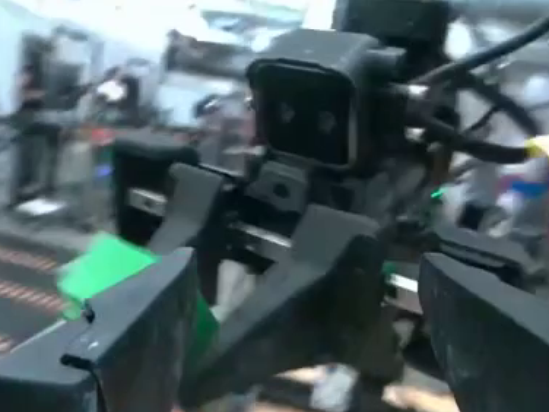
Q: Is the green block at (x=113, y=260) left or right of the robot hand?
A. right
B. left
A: B
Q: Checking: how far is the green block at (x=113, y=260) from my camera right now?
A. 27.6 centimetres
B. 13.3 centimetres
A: B
